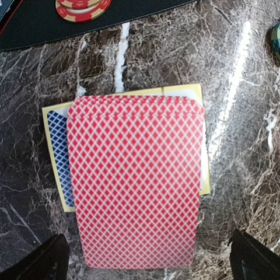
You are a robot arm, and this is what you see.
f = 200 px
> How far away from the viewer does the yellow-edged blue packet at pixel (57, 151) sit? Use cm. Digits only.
10.7
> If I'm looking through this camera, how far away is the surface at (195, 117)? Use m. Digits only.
0.089
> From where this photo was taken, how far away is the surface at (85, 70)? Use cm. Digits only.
12.0
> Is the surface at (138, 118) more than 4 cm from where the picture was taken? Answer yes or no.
yes
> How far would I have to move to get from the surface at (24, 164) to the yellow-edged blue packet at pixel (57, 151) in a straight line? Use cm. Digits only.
4.5
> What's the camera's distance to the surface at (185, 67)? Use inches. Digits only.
4.7
